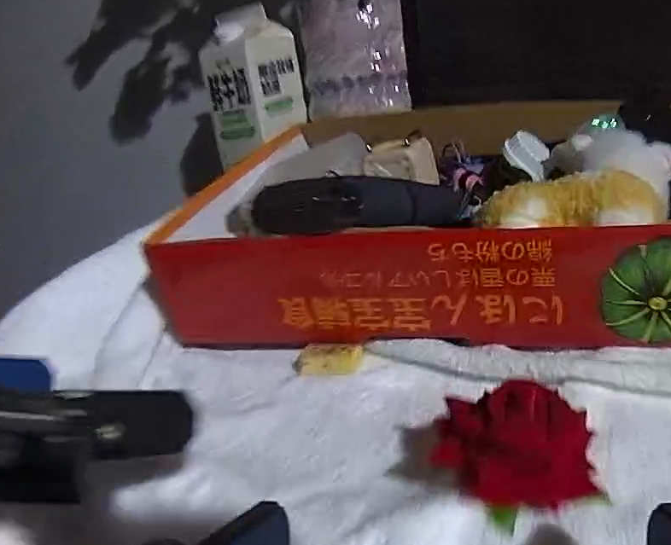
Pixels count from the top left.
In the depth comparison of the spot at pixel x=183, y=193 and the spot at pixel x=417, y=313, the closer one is the spot at pixel x=417, y=313.
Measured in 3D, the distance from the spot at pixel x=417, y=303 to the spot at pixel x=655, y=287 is 12 cm.
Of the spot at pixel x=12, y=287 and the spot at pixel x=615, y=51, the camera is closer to the spot at pixel x=615, y=51.
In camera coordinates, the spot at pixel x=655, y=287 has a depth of 26 cm.
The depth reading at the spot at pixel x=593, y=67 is 47 cm.
